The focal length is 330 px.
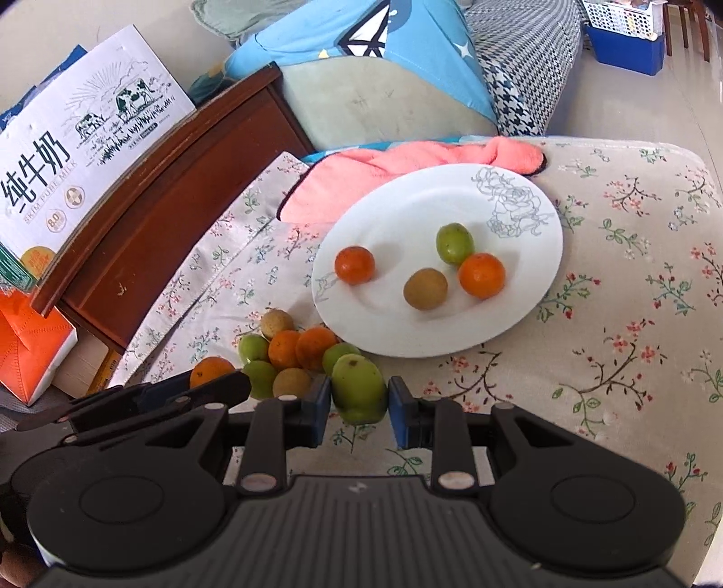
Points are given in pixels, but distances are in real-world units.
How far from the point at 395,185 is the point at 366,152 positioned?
0.113 meters

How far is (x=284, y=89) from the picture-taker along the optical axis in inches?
18.32

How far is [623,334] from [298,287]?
0.269m

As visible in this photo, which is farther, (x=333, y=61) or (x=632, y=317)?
(x=333, y=61)

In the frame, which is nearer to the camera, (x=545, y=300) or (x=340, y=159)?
(x=545, y=300)

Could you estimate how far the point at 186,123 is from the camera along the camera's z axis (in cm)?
35.8

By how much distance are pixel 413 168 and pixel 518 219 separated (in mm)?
137

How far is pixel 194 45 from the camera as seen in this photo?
1.914 feet

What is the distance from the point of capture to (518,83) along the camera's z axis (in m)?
0.391

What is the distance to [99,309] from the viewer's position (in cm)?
34.5

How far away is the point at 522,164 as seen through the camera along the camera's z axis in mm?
266

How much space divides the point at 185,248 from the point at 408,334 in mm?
352

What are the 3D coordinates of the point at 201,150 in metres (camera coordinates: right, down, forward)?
(-0.216, -0.214, 0.398)

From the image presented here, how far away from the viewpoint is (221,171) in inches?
16.99

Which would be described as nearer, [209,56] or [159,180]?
[159,180]

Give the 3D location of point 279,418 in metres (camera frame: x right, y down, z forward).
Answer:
(-0.020, 0.030, 0.083)

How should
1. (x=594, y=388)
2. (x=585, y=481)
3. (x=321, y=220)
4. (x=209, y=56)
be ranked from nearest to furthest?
(x=585, y=481)
(x=594, y=388)
(x=321, y=220)
(x=209, y=56)

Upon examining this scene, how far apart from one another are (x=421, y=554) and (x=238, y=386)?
139 mm

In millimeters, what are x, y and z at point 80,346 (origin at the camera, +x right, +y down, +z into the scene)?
(-458, 70, 416)

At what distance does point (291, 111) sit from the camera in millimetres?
500

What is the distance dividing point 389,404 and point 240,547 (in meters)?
0.097

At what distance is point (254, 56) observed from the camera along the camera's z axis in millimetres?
428

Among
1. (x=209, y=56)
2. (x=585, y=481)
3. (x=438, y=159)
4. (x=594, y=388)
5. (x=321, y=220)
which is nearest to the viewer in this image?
(x=585, y=481)
